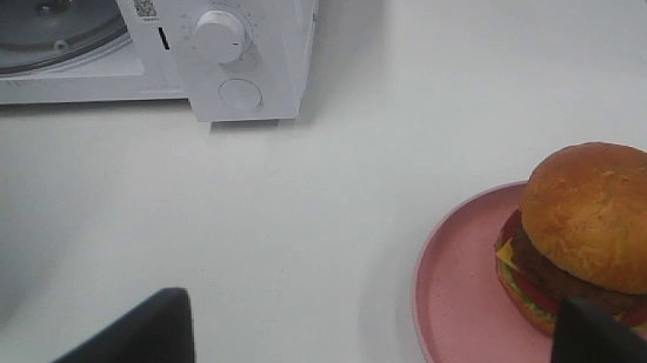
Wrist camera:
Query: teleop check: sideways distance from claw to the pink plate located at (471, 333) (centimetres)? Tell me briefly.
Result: 6.3 cm to the right.
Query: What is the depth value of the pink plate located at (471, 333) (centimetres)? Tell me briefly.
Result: 36.8 cm or so.
